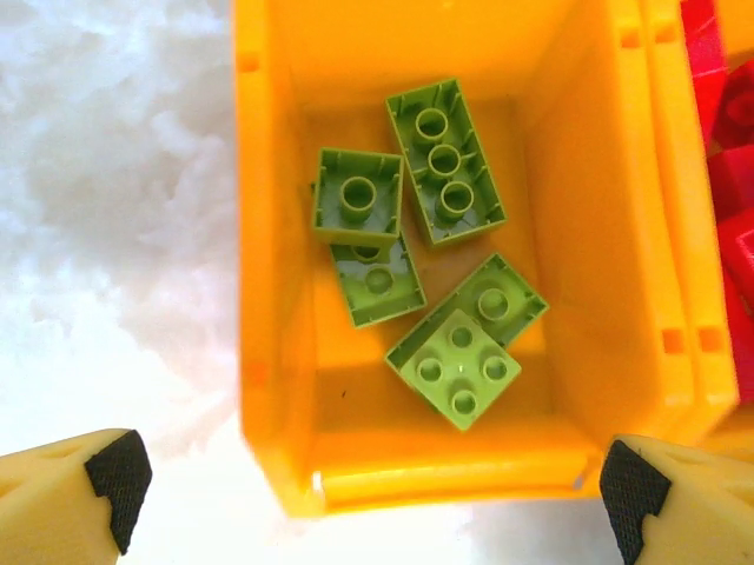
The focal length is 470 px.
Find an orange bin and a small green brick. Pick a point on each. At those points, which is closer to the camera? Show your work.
Orange bin: at (627, 356), depth ≈ 13.5 cm
Small green brick: at (460, 370), depth ≈ 16.4 cm
Compare the depths: 13.5 < 16.4
Closer to the camera: orange bin
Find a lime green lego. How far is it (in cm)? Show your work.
Position in the image: (456, 200)
Opposite edges: (409, 173), (482, 151)
Span in pixels = √((482 − 409)² + (173 − 151)²) = 76 px
Actual span ≈ 3.1 cm
Distance = focal length × actual span ÷ span in pixels = 470 × 3.1 ÷ 76 = 19.2 cm
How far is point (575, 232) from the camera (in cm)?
16.4
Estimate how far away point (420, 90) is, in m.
0.187
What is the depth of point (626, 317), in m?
0.135
